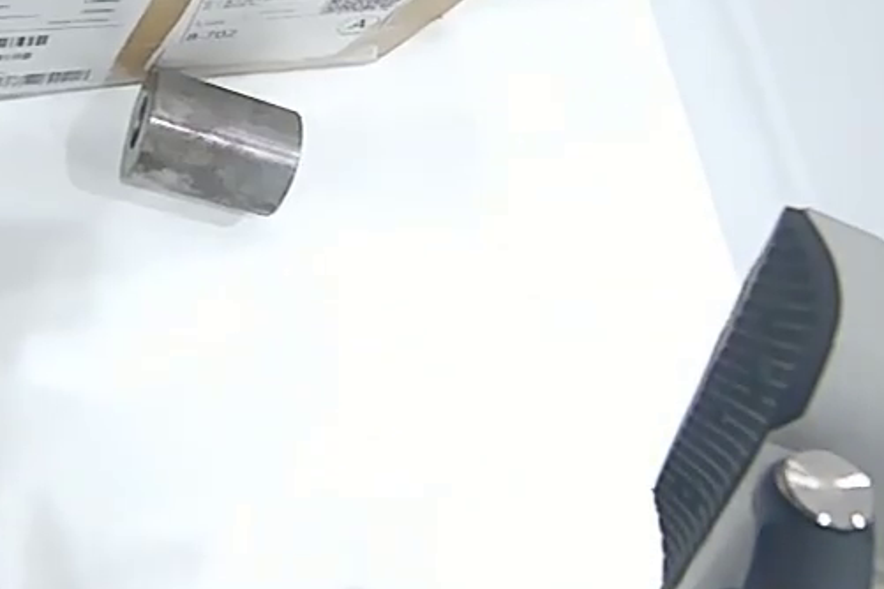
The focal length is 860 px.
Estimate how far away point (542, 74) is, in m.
0.374
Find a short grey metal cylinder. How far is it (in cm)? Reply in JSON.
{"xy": [210, 145], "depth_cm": 26.6}
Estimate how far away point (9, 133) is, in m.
0.271
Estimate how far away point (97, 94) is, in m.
0.285
